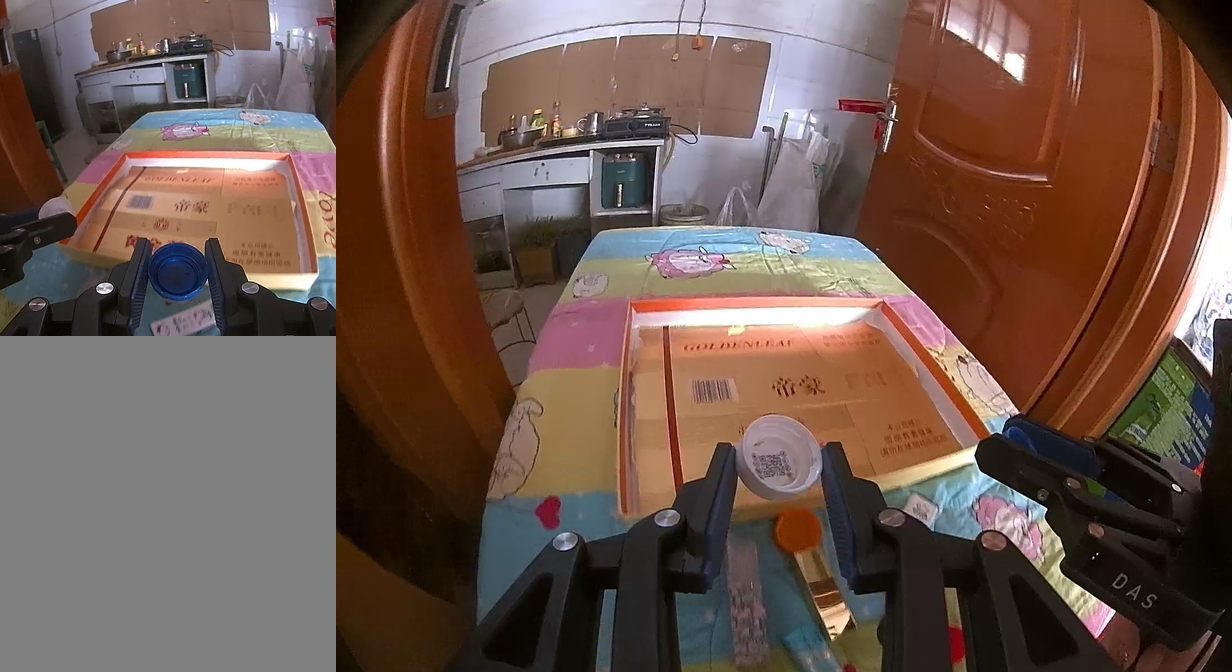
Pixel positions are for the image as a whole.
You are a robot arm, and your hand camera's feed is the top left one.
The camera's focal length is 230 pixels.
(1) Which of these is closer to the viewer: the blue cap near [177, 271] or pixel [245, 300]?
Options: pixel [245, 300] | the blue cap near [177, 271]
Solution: pixel [245, 300]
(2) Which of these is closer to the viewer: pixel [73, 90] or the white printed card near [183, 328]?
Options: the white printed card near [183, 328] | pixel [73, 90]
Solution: the white printed card near [183, 328]
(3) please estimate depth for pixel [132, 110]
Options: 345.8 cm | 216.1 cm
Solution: 216.1 cm
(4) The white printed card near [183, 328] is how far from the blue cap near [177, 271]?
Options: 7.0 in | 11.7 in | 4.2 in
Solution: 4.2 in
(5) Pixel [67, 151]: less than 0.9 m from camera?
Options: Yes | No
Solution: No
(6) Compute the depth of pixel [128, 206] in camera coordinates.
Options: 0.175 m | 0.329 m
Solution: 0.329 m
